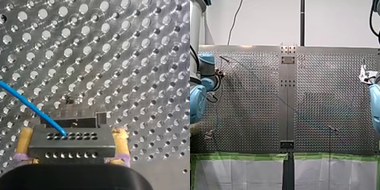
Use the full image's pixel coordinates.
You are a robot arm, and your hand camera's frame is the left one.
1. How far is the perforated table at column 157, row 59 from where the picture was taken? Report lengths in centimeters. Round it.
27 centimeters.
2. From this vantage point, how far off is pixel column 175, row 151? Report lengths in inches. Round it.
13 inches.
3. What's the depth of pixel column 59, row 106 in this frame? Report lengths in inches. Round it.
11 inches.
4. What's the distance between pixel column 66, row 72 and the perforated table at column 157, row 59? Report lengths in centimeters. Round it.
10 centimeters.
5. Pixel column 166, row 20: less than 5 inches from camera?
No.
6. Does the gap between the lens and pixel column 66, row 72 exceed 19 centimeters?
Yes.
